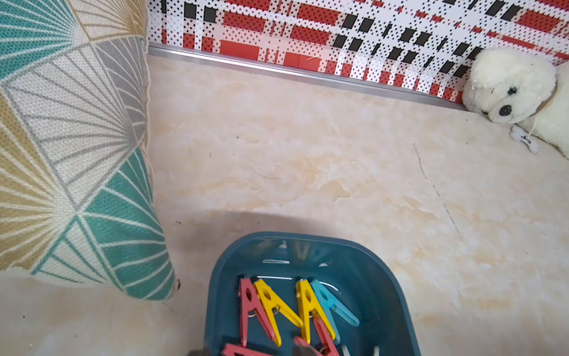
point (356, 329) z-depth: 291 millimetres
which nearer point (457, 45) or point (31, 35): Point (31, 35)
measured depth of point (62, 343): 205 millimetres
point (89, 35) z-depth: 200 millimetres
larger camera distance point (139, 217) or point (501, 163): Point (501, 163)
